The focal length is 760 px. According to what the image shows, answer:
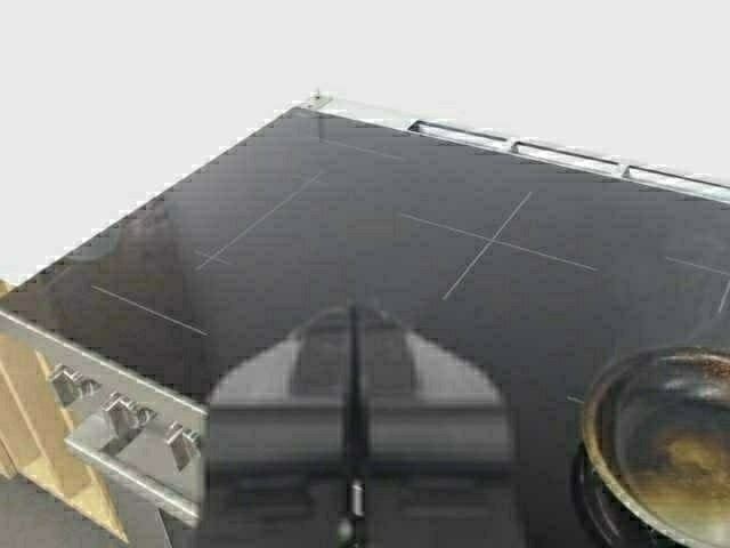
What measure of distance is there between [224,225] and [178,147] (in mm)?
258

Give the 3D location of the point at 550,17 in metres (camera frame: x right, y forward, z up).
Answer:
(0.210, 0.875, 0.323)

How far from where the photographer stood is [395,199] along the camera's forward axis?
920 millimetres

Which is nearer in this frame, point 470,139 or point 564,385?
point 564,385

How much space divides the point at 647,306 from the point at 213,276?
1.455ft

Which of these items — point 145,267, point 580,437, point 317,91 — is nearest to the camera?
point 580,437

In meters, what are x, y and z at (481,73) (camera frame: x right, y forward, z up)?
(0.144, 0.955, 0.283)

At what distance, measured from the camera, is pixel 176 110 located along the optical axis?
3.828 feet

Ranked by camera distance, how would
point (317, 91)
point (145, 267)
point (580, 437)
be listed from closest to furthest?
point (580, 437), point (145, 267), point (317, 91)

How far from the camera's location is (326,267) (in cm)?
81.4

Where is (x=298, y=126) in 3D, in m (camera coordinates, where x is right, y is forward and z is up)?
(-0.099, 1.083, 0.246)

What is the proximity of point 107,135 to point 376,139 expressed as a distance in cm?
38.2

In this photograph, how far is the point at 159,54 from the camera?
1.129m

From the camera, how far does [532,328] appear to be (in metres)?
0.729

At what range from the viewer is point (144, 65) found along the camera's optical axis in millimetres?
1121

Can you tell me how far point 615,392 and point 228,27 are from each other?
0.754 m

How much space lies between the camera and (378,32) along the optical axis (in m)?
0.985

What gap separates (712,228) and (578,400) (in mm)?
332

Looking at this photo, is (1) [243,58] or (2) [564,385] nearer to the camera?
(2) [564,385]

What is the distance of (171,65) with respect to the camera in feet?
3.741

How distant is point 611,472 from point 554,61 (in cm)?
52.0

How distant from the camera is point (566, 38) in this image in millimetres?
881
